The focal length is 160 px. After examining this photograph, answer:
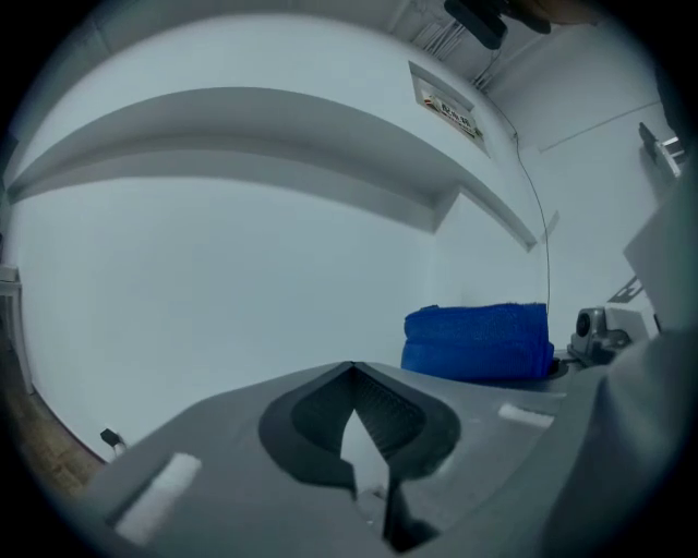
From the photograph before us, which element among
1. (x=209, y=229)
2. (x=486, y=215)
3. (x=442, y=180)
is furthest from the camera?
(x=486, y=215)

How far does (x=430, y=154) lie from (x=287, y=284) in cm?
49.1

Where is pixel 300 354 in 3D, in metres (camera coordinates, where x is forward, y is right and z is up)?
(0.388, -0.129, -0.193)

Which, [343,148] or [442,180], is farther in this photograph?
[442,180]

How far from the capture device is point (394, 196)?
0.501 metres

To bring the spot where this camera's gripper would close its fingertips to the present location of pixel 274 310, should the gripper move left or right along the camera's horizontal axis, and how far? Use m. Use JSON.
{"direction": "left", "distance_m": 0.196}

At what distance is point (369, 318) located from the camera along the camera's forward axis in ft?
1.494

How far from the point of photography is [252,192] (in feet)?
1.207

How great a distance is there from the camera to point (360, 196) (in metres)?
0.467

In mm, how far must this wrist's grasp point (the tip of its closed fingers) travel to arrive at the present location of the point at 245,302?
359

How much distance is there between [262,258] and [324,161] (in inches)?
12.53

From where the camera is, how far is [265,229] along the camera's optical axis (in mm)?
381

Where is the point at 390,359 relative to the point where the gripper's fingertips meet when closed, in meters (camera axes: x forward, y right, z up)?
(0.358, 0.114, -0.192)

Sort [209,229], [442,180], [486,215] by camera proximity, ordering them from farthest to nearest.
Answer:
1. [486,215]
2. [442,180]
3. [209,229]

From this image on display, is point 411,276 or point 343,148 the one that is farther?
point 411,276

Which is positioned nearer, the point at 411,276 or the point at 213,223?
the point at 213,223

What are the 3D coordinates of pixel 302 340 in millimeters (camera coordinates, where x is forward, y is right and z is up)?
(393, -123, -156)

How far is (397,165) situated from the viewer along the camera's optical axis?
0.378 metres

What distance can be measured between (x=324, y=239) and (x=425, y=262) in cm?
34.9

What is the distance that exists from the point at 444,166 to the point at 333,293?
0.460 metres

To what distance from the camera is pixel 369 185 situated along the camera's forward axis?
47.3 centimetres

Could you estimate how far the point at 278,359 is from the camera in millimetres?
370

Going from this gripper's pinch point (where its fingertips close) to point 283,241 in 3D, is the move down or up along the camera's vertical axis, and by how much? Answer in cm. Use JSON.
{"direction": "up", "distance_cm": 15.0}

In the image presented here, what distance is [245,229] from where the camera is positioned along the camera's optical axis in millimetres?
365

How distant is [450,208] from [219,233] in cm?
69.0

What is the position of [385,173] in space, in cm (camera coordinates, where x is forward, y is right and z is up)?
(41.8, 9.8, 30.2)

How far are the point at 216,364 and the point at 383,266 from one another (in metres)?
0.526
